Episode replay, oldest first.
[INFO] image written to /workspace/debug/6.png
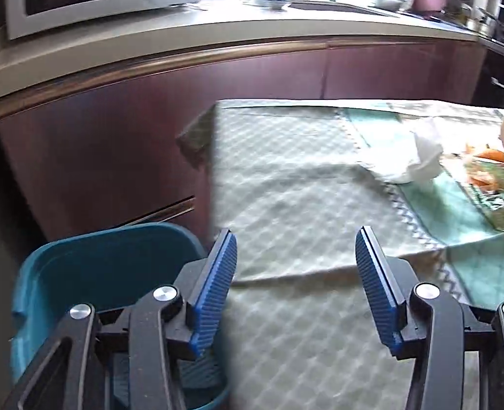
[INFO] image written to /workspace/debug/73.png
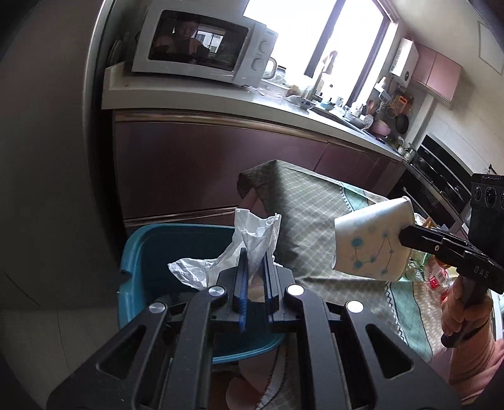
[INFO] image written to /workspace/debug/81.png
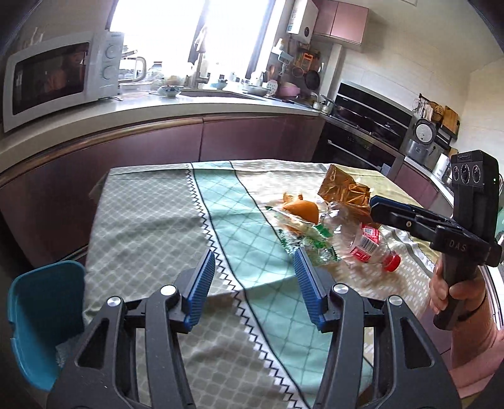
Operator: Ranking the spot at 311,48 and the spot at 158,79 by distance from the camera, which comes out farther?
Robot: Looks like the spot at 311,48.
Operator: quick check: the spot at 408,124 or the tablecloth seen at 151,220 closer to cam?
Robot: The tablecloth seen at 151,220 is nearer the lens.
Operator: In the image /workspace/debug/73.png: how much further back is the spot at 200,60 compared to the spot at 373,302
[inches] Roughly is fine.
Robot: Around 10 in, I think.
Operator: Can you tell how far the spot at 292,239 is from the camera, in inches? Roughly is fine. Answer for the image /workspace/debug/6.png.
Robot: The spot at 292,239 sits about 9 in away.
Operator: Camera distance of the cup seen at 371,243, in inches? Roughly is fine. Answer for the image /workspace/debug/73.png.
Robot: Roughly 6 in.
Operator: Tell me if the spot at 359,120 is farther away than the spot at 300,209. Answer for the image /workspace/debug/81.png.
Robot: Yes
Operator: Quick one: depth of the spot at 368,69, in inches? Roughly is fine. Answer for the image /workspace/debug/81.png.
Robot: 62 in or so.
